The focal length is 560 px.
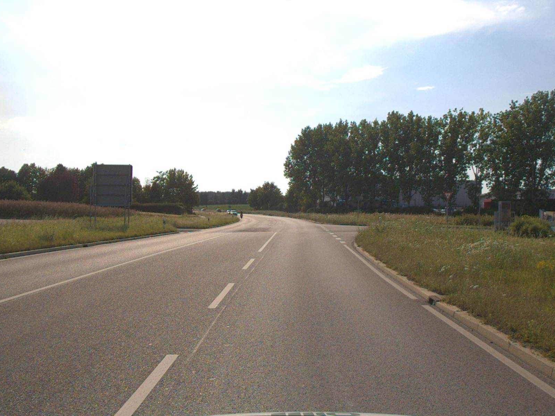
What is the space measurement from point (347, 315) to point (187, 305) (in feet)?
8.45

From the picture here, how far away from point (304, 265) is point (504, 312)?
342 inches

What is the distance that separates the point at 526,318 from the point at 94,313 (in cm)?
593

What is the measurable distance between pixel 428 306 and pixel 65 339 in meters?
5.60

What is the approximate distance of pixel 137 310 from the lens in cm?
856

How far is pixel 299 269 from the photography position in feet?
49.3

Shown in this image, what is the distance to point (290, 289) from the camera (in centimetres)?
1113

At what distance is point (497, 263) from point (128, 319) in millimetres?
7489

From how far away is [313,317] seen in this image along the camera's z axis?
26.6 ft

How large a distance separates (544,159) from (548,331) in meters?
78.0

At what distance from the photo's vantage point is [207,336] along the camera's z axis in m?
6.90

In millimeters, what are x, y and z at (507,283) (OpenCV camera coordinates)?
(4226, 1322, 10213)

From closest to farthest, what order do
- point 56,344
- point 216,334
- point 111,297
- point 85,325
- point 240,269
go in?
point 56,344
point 216,334
point 85,325
point 111,297
point 240,269

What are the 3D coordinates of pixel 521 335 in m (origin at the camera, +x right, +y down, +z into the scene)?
(2.85, 1.41, 6.49)

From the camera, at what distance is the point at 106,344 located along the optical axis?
6426 millimetres

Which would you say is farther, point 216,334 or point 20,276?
point 20,276

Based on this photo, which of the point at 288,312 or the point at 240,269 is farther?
the point at 240,269

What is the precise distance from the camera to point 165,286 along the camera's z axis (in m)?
11.3

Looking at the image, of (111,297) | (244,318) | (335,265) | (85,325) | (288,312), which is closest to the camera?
(85,325)

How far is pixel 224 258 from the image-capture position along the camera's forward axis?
1796 centimetres

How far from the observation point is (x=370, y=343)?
6720 mm

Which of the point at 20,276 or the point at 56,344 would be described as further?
the point at 20,276

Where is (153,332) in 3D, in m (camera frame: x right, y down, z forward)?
(-1.57, 1.50, 7.09)
